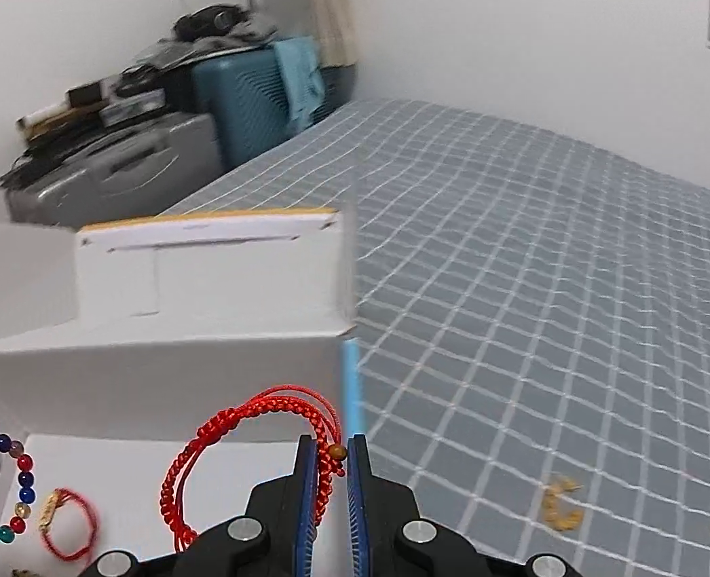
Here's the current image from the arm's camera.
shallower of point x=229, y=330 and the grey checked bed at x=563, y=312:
point x=229, y=330
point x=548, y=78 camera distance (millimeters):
883
